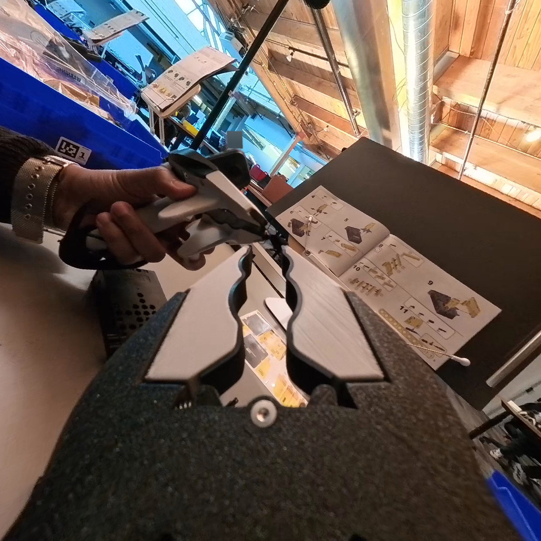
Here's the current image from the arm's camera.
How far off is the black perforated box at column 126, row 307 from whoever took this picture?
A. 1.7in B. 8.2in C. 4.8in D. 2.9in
B
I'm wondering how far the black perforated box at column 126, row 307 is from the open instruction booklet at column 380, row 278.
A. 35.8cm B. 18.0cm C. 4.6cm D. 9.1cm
A
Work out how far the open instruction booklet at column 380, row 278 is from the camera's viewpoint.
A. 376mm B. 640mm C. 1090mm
A
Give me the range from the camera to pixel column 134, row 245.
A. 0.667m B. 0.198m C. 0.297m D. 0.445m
B
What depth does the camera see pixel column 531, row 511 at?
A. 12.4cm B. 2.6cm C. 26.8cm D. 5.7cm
C
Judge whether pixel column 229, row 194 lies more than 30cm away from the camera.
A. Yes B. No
B
